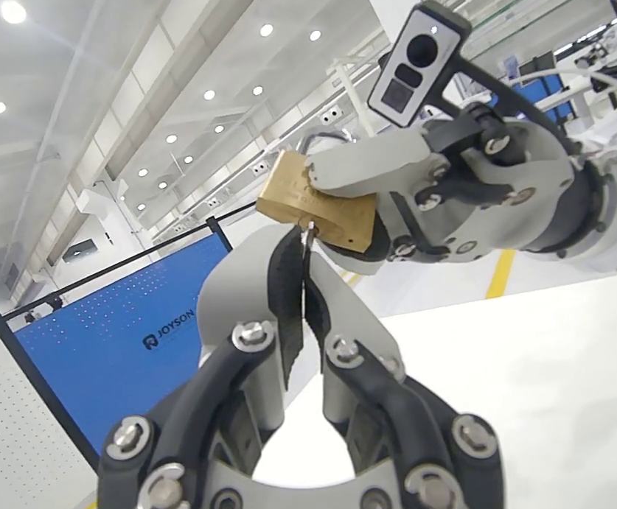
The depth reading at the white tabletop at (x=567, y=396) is 1.2 feet.
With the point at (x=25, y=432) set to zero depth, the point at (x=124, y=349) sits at 1.4 feet.
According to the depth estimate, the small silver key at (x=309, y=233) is 0.4 feet from the camera.
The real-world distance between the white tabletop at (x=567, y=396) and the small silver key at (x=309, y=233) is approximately 1.4 feet.
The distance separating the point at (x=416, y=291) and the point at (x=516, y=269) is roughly 2.2 feet.
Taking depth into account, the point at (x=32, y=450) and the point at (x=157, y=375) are 2.3 feet apart.
